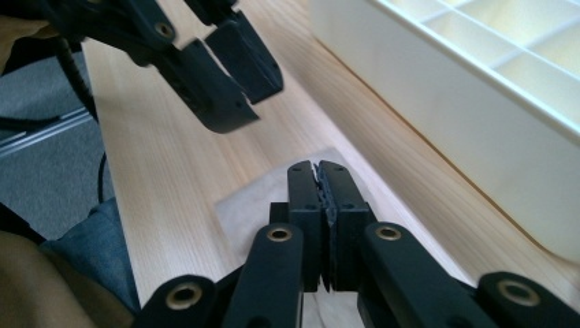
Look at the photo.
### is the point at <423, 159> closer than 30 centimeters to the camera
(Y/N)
Y

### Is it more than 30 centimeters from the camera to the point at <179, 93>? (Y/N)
N

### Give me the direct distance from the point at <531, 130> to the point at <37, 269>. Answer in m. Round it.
0.33 meters

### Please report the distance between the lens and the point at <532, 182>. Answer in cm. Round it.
15 centimeters

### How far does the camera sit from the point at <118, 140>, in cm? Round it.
24 centimeters

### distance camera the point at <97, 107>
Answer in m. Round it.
0.27 meters

